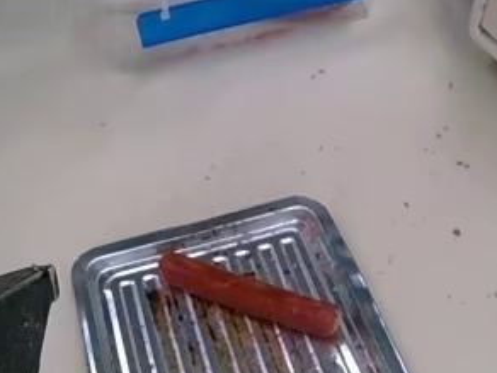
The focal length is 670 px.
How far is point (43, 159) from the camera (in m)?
0.40
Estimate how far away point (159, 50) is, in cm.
45.5
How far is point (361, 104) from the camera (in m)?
0.42
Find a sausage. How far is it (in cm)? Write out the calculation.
Pixel: (240, 293)
Edge pixels: (160, 266), (339, 326)
Size in the image = sqrt((339 - 160)^2 + (326 - 266)^2) = 189 px
Physical size ≈ 8.9 cm
Distance = focal length * physical size / size in the image = 670 * 8.9 / 189 = 31.6 cm
